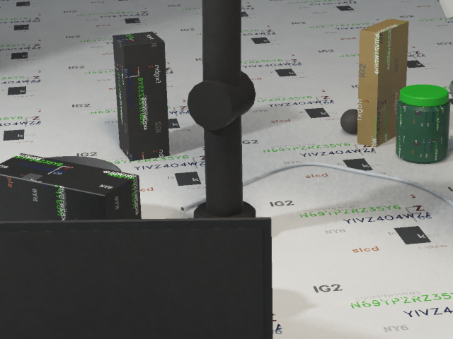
camera range to the jar seen at <422, 123> - 1.65 m.
the box seen at <141, 95> → the spot at pixel <168, 213> length - 0.25 m.
the ball seen at <350, 121> z-depth - 1.79 m.
the box seen at <141, 95> camera depth - 1.69 m.
the spot at pixel <345, 162>/the spot at pixel <143, 241> closer to camera - The spot at pixel <143, 241>.
the spot at pixel <107, 162> z distance from camera - 1.45 m.
the spot at pixel <233, 214>/the spot at pixel <224, 282> farther from lens - The spot at pixel <233, 214>.
